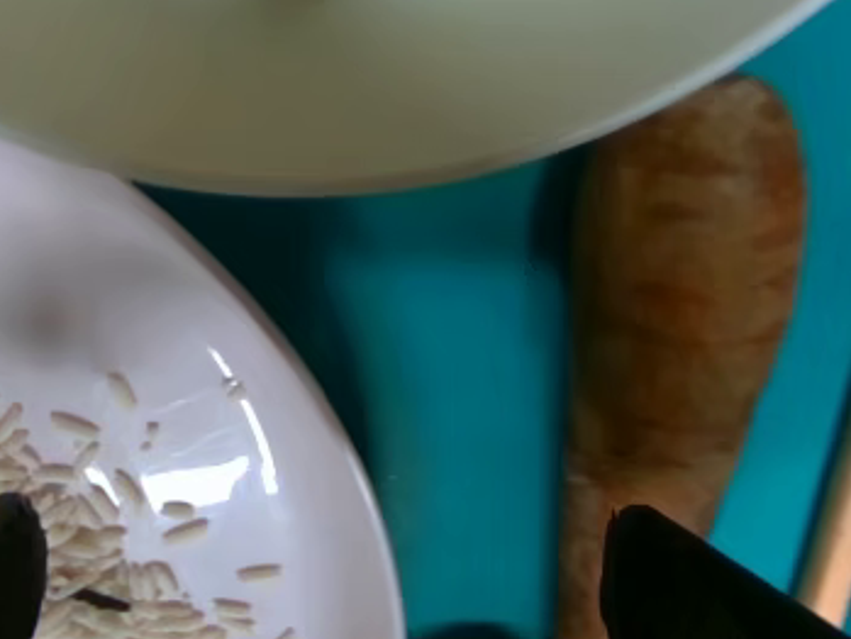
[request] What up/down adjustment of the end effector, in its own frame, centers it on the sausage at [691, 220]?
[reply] 3.7 cm up
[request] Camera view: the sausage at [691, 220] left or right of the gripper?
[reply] right
